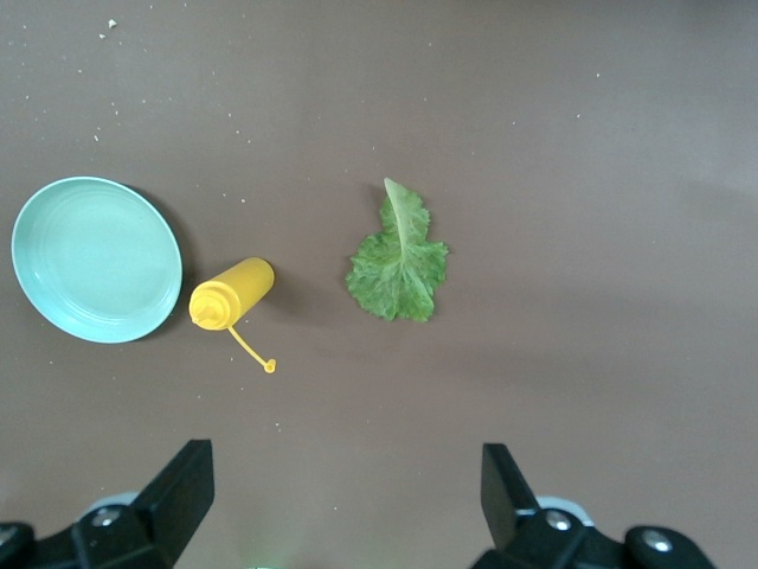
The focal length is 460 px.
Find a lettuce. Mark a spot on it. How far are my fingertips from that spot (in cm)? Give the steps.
Where the fingertips would meet: at (351, 453), depth ≈ 16.4 cm
Lettuce: at (399, 256), depth ≈ 53.3 cm
Ahead = object depth - fingertip depth = 53.3 - 16.4 = 36.9 cm
Right of the fingertips ≈ 3.1 cm
Down from the fingertips ≈ -9.5 cm
Distance = sqrt(ahead^2 + right^2 + down^2) = sqrt(36.9^2 + 3.1^2 + (-9.5)^2) = 38.2 cm
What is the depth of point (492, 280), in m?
0.558
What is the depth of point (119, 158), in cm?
52.7
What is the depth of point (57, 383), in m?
0.601
